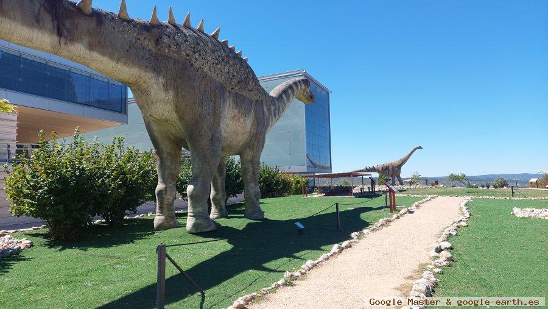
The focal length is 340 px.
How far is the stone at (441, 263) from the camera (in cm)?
479.3
